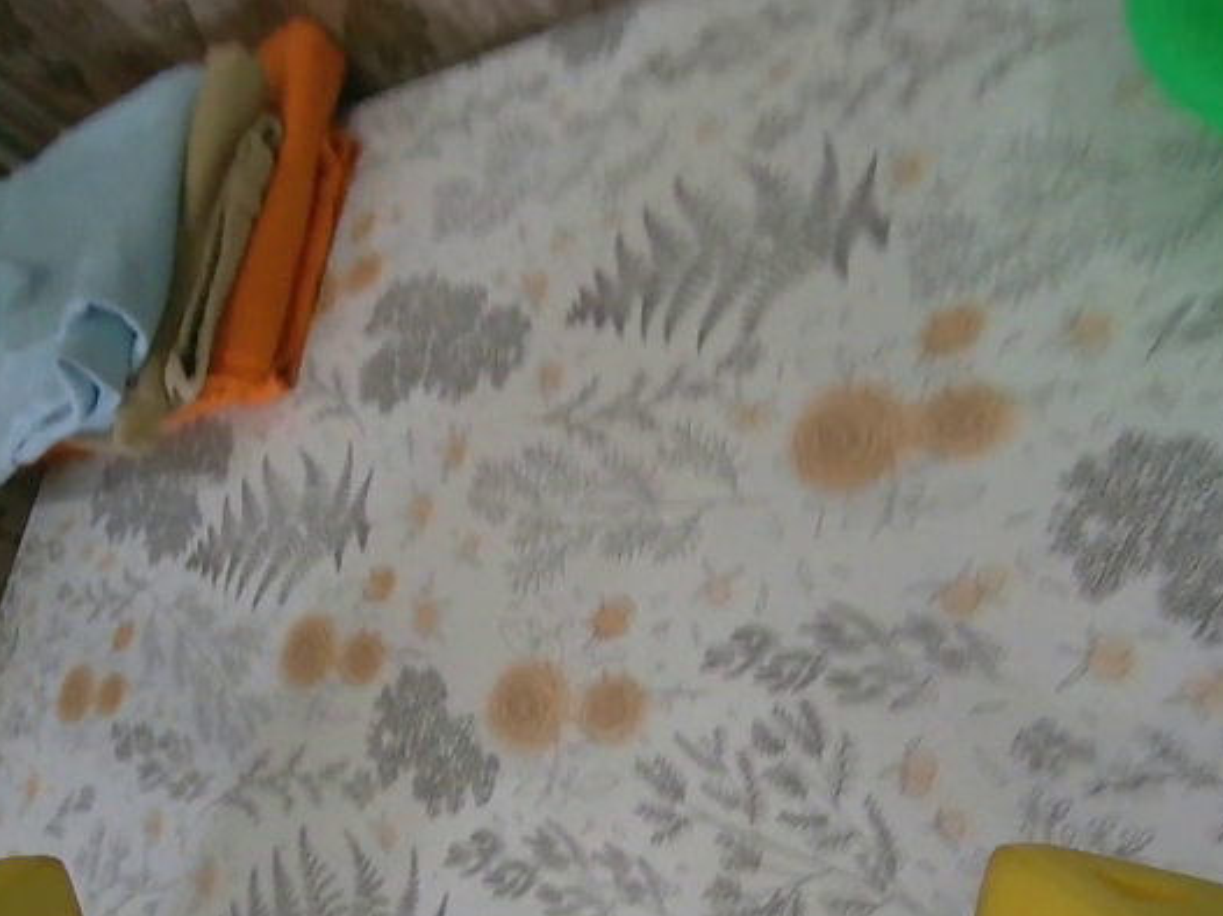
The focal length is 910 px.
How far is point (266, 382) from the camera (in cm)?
55.1
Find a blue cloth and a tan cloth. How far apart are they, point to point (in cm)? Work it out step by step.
Blue cloth: at (3, 298), depth ~ 59.8 cm
Tan cloth: at (235, 129), depth ~ 55.8 cm
Offset in the image plane ~ 19.2 cm
Depth offset = 59.8 - 55.8 = 4.0 cm
Straight-line distance = sqrt(offset in the image plane**2 + depth offset**2) = sqrt(19.2**2 + 4.0**2) = 19.6 cm
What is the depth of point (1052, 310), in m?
0.325
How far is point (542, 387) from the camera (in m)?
0.450
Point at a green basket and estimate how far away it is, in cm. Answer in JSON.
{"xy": [1196, 40], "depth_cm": 23.2}
